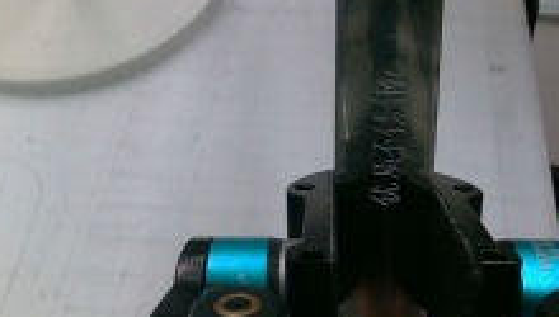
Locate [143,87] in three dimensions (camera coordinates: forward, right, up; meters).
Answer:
(0.352, -0.083, 0.043)

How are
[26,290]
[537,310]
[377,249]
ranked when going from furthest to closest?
1. [26,290]
2. [377,249]
3. [537,310]

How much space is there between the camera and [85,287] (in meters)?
0.279

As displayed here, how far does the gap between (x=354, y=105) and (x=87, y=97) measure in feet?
0.964

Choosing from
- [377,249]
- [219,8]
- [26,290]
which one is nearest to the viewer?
[377,249]

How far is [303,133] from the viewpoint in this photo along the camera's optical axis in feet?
1.055

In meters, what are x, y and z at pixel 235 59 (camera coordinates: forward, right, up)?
(0.360, -0.027, 0.063)

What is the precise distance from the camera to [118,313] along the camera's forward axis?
270 millimetres

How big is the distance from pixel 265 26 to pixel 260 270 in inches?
12.42

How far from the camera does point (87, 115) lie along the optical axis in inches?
13.53

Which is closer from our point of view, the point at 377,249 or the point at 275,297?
the point at 275,297

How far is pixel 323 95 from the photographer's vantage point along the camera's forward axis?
33.7cm

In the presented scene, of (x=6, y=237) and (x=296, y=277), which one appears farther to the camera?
(x=6, y=237)

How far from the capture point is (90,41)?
36.3cm

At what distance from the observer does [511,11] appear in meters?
0.366

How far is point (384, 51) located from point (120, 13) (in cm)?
32.2

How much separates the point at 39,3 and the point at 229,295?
371 millimetres

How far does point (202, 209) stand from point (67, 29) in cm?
16.2

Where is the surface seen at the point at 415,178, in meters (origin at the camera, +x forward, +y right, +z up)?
(0.089, 0.022, -0.003)

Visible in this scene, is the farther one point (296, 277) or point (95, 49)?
point (95, 49)

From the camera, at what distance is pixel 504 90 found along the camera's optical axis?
0.328 metres

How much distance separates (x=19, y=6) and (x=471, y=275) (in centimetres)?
39.2

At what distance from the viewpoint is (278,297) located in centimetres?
7.0
